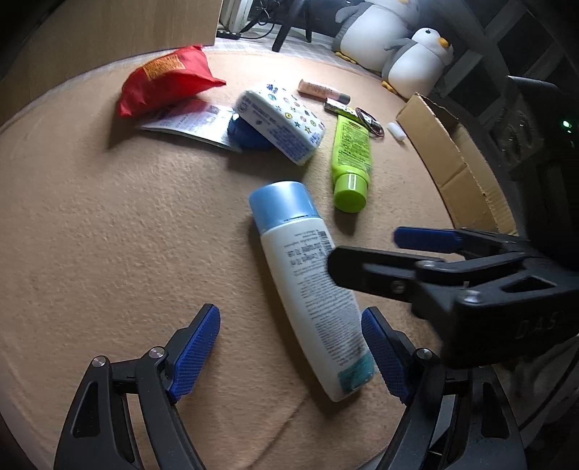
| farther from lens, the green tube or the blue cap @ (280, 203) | The green tube |
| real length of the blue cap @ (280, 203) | 1.5 inches |
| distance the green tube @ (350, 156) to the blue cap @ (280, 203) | 4.3 inches |
